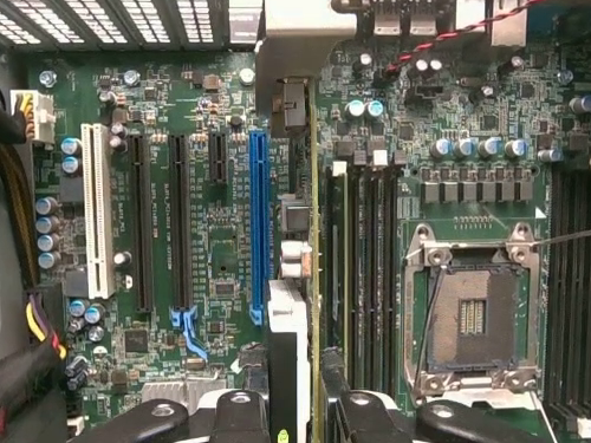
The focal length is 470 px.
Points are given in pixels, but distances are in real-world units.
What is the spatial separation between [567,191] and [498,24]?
10.1 cm

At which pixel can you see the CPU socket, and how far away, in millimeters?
(474, 320), 262 millimeters

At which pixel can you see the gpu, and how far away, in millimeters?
(288, 336), 125 millimeters

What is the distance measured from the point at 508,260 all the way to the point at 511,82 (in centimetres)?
9.6

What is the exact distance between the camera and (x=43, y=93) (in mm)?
226

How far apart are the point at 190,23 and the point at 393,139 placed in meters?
0.12

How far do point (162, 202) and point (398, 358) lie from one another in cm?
15.3

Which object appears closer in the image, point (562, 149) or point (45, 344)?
point (45, 344)

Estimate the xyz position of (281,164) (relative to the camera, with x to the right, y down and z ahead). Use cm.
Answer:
(-0.7, -2.9, 24.3)

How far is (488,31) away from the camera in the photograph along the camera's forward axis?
0.735 feet

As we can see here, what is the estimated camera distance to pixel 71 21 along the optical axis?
186 millimetres

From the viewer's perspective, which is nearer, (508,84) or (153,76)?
(153,76)

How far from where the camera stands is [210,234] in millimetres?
242

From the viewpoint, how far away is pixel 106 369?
24.0 centimetres

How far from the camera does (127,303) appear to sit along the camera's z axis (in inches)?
9.41

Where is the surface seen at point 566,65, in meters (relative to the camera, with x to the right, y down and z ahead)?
(0.146, -0.084, 0.259)

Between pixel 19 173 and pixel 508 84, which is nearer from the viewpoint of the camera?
pixel 19 173

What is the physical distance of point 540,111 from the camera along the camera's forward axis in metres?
0.26

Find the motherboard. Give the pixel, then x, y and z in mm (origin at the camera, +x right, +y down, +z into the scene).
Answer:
(476, 113), at (96, -57, 254)

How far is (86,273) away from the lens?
23.2 centimetres
